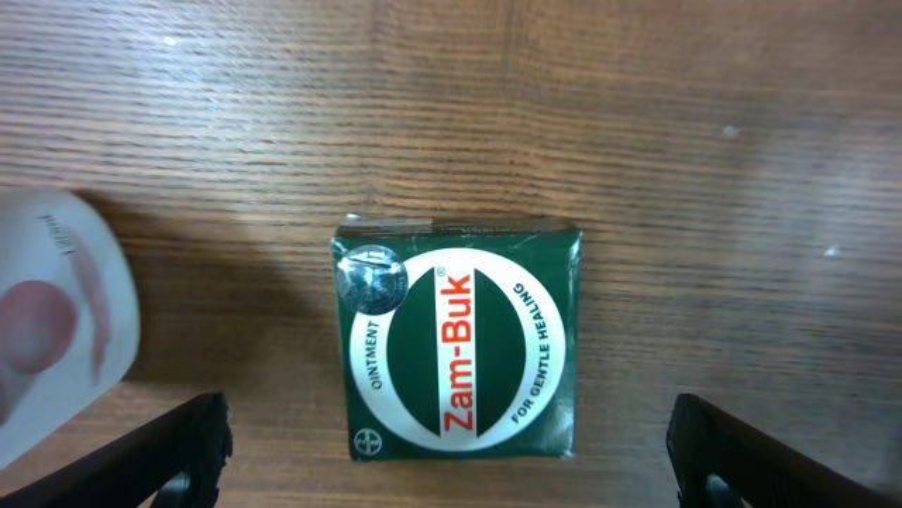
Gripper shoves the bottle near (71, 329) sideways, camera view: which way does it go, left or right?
Left

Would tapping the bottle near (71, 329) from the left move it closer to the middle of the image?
Yes

